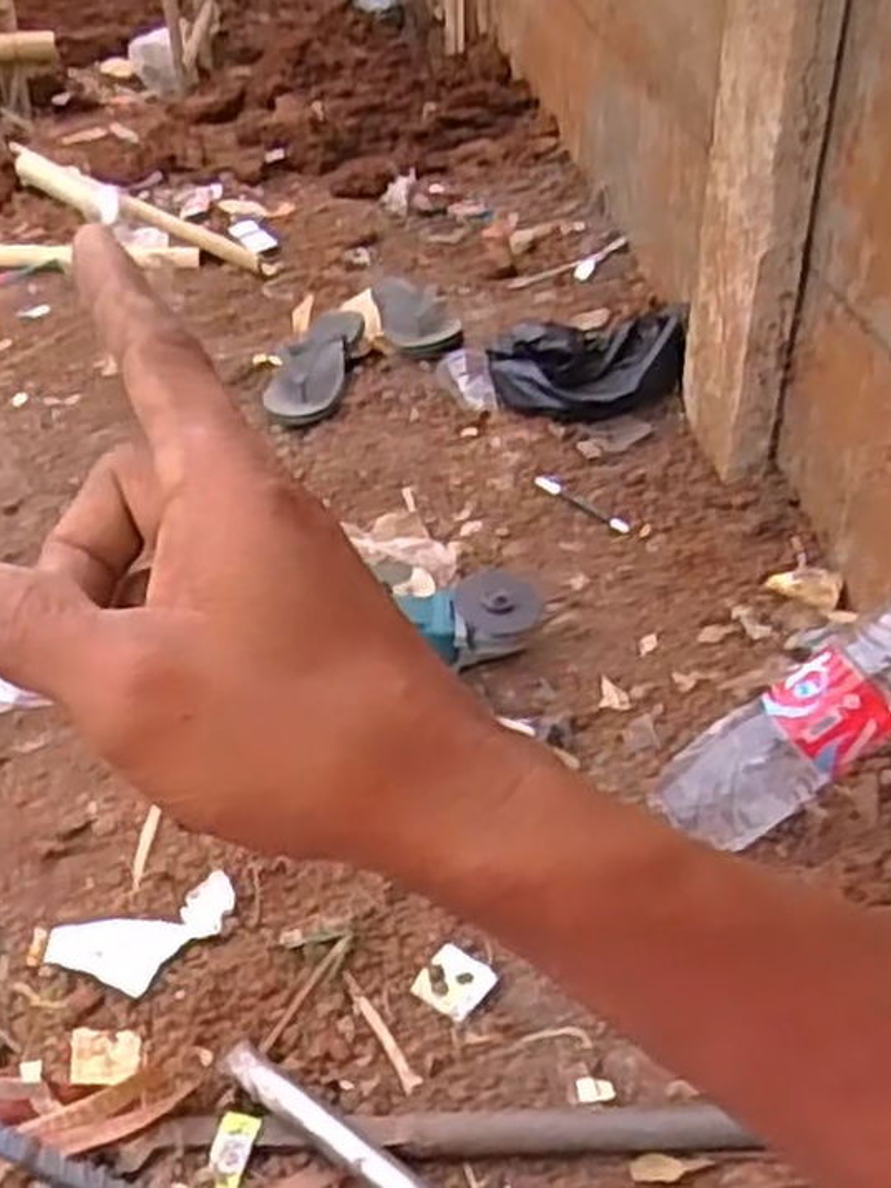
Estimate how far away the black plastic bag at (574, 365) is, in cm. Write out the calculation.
Edges: (489, 377), (684, 356)
True span ~ 24.9 cm
Span in the image = sqrt((684 - 489)**2 + (377 - 356)**2) = 196 px
Focal length ~ 1240 px
Depth = focal length * true span / span in the image = 1240 * 24.9 / 196 = 157.5 cm
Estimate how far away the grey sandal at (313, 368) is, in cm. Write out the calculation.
Edges: (336, 309), (290, 429)
True span ~ 17.4 cm
Span in the image = sqrt((336 - 290)**2 + (429 - 309)**2) = 129 px
Depth = focal length * true span / span in the image = 1240 * 17.4 / 129 = 167.3 cm
